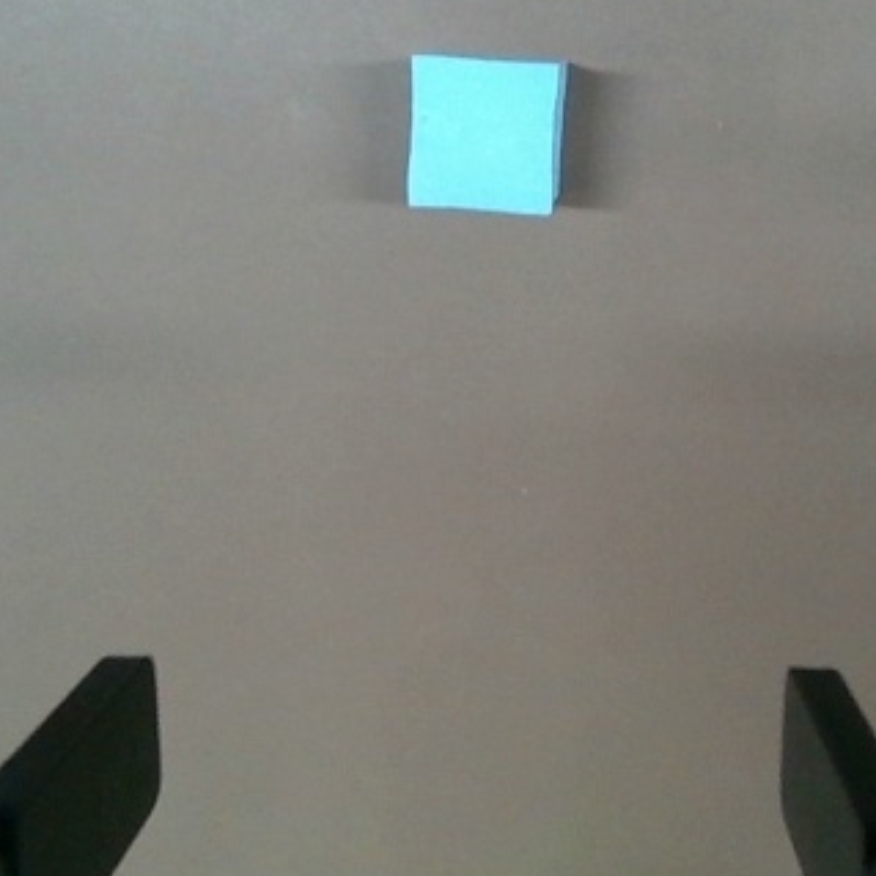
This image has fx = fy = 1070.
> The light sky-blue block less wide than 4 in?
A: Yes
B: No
A
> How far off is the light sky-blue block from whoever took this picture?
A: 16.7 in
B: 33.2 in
A
